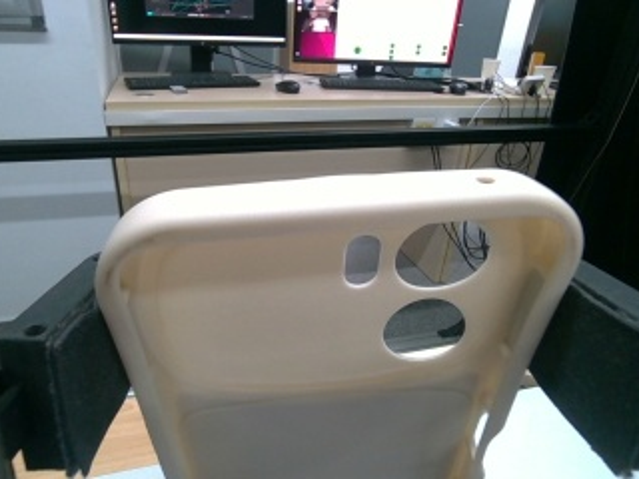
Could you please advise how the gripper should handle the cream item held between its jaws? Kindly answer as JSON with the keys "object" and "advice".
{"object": "cream phone case", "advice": "Hold it gently by its two sides and avoid squeezing hard, so it does not bend or slip."}
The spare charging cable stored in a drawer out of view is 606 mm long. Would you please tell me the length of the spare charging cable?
The spare charging cable is 606 mm long.
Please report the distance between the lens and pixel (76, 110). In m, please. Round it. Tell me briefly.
From the lens, pixel (76, 110) is about 1.1 m away.
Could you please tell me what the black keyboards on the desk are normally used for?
Typing on a computer
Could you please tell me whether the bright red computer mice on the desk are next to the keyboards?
The computer mice are beside the keyboards, but they are black rather than bright red.
